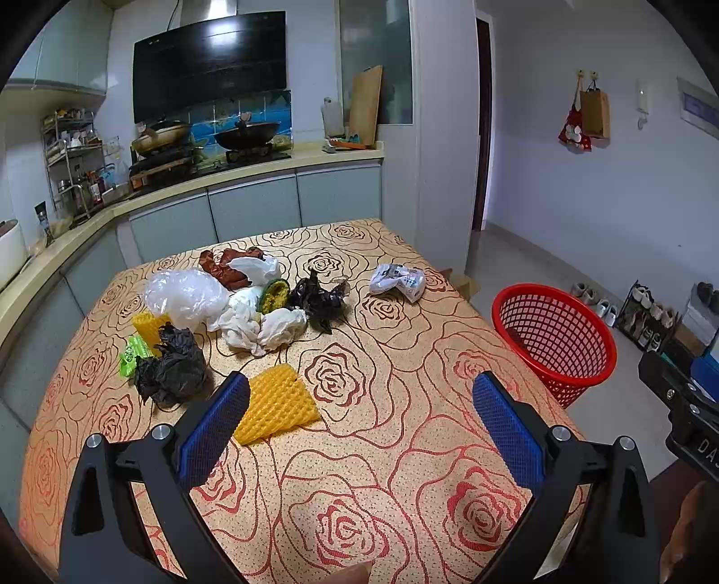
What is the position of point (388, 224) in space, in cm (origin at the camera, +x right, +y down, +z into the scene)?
(13.5, -33.7, 123.1)

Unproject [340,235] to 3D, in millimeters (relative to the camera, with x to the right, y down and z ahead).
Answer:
(-37, -125, 541)

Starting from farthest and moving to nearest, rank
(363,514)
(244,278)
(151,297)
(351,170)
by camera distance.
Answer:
(351,170), (244,278), (151,297), (363,514)

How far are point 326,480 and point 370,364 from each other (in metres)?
0.125

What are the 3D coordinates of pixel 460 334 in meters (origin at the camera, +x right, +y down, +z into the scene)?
(0.115, 0.041, 0.299)

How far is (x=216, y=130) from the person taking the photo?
3.822 feet

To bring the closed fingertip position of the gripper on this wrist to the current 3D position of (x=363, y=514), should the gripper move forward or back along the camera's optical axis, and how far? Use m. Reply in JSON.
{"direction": "forward", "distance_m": 0.019}

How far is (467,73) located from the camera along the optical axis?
2.420ft

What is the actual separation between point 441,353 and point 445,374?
29 mm

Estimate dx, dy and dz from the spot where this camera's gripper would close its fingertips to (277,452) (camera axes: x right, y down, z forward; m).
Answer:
(-0.065, 0.088, 0.060)

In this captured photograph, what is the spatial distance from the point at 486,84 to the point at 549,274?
1627 millimetres

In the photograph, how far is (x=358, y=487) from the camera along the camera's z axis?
167 millimetres

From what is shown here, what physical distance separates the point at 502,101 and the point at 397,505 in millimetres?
2584

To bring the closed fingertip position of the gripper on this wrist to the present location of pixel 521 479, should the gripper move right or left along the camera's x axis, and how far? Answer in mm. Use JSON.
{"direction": "right", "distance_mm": 50}

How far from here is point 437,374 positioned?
252 millimetres

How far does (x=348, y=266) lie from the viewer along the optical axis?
1.418ft

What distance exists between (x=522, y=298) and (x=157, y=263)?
2.333ft

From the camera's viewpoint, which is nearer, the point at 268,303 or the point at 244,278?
the point at 268,303

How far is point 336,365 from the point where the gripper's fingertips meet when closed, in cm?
14.4

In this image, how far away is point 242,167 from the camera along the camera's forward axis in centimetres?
92.5

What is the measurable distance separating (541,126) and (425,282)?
2076 millimetres

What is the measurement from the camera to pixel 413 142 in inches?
34.48

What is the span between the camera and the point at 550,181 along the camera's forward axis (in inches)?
61.68

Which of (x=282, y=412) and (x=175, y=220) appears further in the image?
(x=175, y=220)

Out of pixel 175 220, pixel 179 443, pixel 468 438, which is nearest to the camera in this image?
pixel 179 443

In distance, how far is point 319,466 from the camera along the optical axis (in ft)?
0.596

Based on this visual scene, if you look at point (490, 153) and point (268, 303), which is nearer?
point (268, 303)
